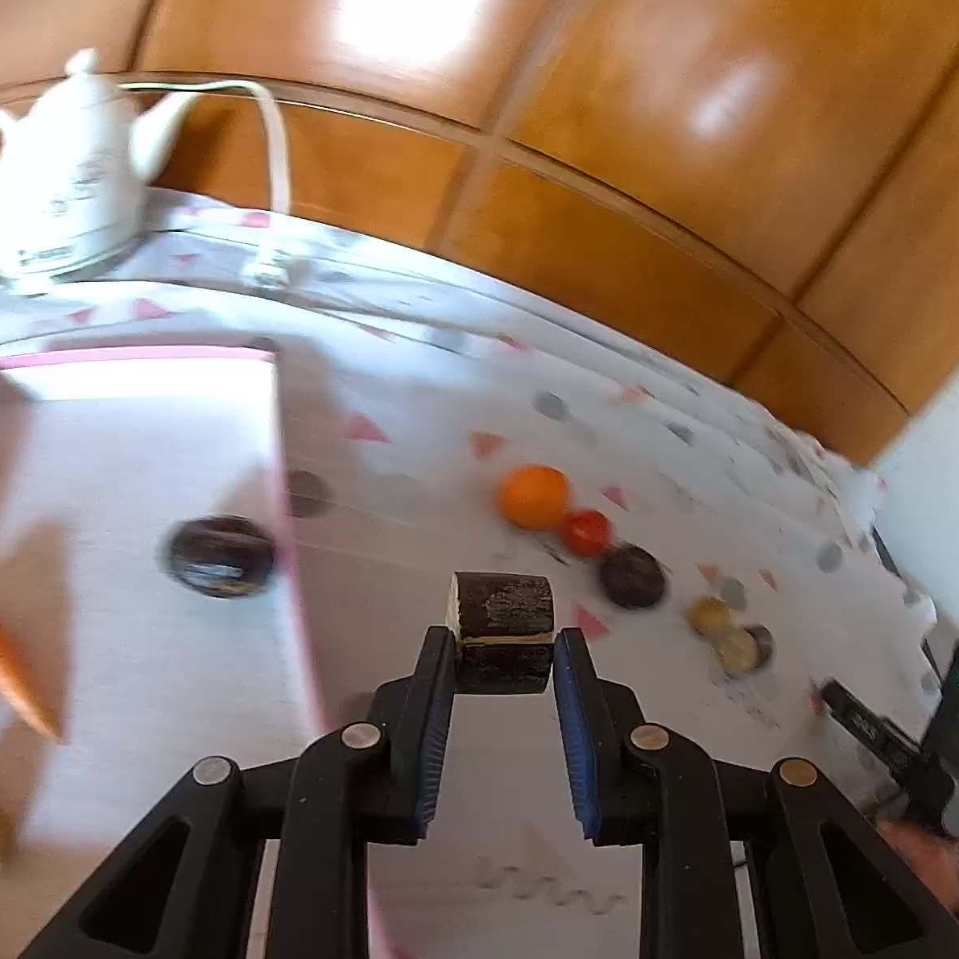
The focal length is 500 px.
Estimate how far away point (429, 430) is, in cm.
30.6
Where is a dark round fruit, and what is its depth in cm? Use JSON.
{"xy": [212, 555], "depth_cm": 15.8}
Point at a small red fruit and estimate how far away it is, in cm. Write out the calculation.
Location: (588, 533)
Opposite edges: (560, 533), (612, 533)
Apparent span = 612 - 560 = 52 px
True span ~ 3.2 cm
Distance from the camera = focal length * true span / apparent span = 500 * 3.2 / 52 = 30.8 cm
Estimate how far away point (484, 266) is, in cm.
44.5
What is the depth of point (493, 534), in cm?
27.6
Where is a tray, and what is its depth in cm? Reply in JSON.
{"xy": [127, 631], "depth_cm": 14.9}
